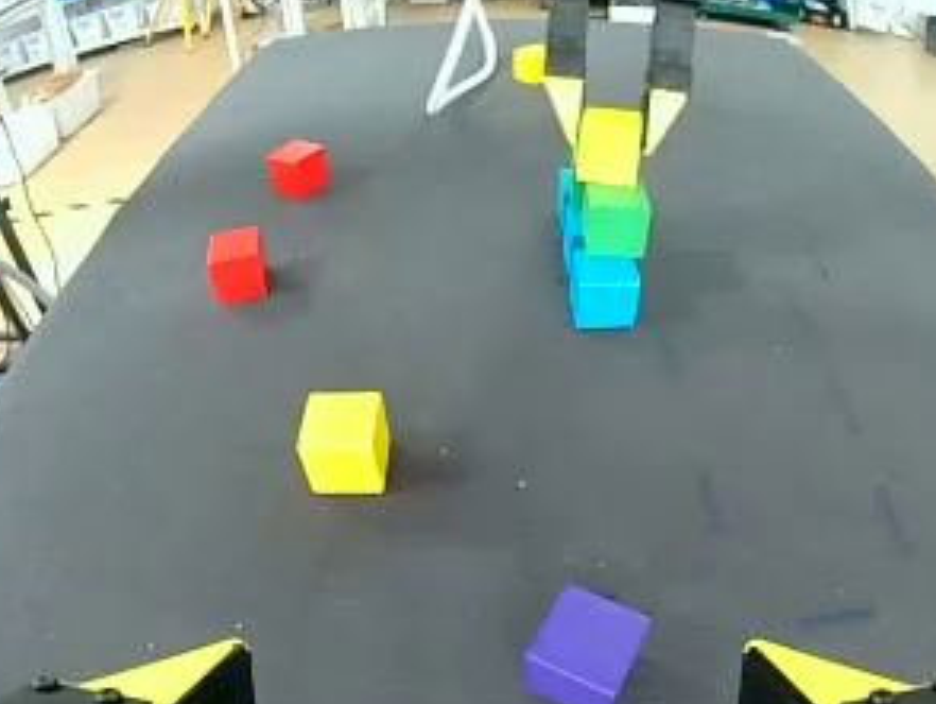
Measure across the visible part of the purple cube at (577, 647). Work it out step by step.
Real size ≈ 3.1 cm
Endpoints: (539, 629), (631, 674)
Apparent size = √((631 − 539)² + (674 − 629)²) = 102 px
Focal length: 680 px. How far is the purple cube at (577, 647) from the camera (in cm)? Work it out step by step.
Distance from the camera = focal length × real size ÷ apparent size = 680 × 3.1 ÷ 102 = 20.7 cm
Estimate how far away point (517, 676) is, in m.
0.217
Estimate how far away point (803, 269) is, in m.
0.374
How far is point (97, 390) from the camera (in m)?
0.314
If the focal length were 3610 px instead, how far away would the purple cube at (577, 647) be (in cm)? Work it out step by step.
Distance from the camera = focal length × real size ÷ apparent size = 3610 × 3.1 ÷ 102 = 109.7 cm
